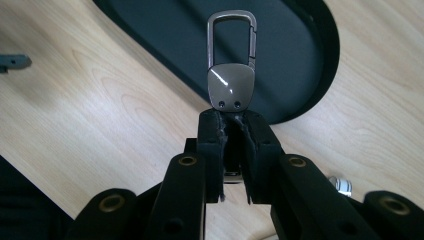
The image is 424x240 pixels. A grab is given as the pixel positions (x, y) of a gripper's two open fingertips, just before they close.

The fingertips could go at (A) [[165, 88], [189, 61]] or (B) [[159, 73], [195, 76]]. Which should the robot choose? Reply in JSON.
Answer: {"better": "A", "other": "slips"}

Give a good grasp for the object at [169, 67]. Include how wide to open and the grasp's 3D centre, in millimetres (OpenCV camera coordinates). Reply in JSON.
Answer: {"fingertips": [[169, 85], [186, 66]], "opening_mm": 28, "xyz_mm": [-37, -48, 239]}

